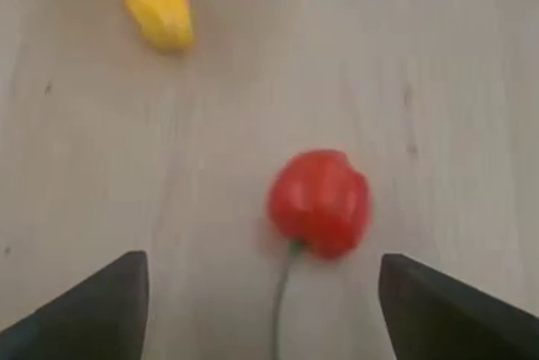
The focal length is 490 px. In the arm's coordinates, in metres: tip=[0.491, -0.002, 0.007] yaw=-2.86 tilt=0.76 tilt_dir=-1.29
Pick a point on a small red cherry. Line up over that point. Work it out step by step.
Small red cherry: pixel (318, 203)
Spot straight below the gripper: (254, 299)
Offset right in the image ≈ 0.014 m
Offset up in the image ≈ 0.020 m
Image right, in the arm's axes = (cos(yaw), sin(yaw)) = (cos(-2.86), sin(-2.86)) = (-0.961, -0.278)
Image up, in the arm's axes = (-sin(yaw), cos(yaw)) = (0.278, -0.961)
Move = offset right · image right + offset up · image up = 0.014 · (-0.961, -0.278) + 0.020 · (0.278, -0.961) = (-0.008, -0.023) m
New position = tip + move = (0.491, -0.002) + (-0.008, -0.023) = (0.483, -0.025) m
Length of the move = √((-0.008)² + (-0.023)²) = 0.024 m
Lined up to begin with (within 0.02 m)? 0.024 ≥ 0.02, so no
